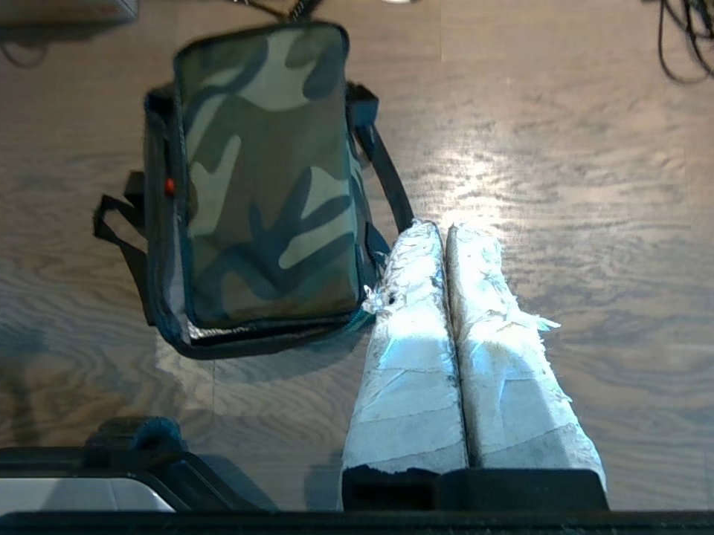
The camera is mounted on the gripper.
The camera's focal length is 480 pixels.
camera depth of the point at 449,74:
61.7 centimeters
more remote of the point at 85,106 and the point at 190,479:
The point at 85,106
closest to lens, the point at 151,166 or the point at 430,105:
The point at 151,166
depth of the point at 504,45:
61.2 centimeters
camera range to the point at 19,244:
66.3 centimeters
